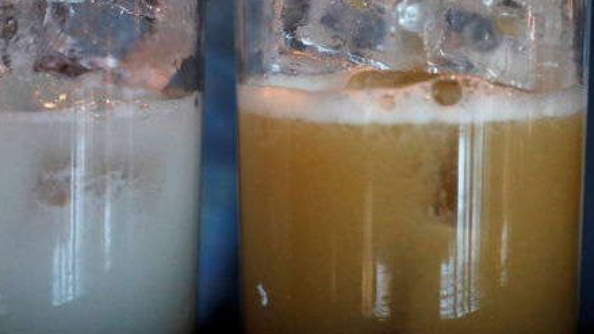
the white cocktail drink distance from viewpoint = 13.9 inches
depth reading for the amber liquid at pixel (410,234) = 13.8 inches
range the amber liquid at pixel (410,234) to the white cocktail drink at pixel (26,229) = 3.5 inches
